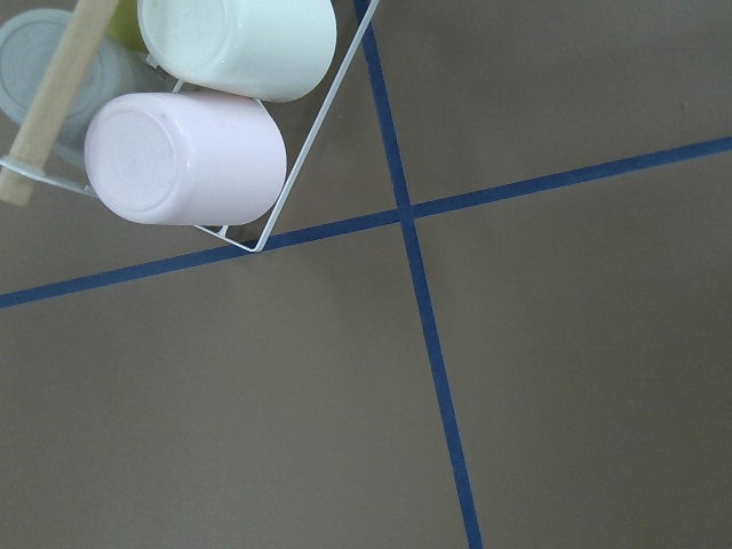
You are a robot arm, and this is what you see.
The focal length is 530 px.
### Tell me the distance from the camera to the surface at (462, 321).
390 millimeters

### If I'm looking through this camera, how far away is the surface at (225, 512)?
405 millimeters

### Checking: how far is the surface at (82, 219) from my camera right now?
408 millimeters

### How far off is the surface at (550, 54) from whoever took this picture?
382 millimeters

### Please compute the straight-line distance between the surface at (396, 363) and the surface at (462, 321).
57 millimeters

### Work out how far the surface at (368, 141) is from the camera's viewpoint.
392 millimeters

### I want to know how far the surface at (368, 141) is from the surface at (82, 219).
227 millimeters

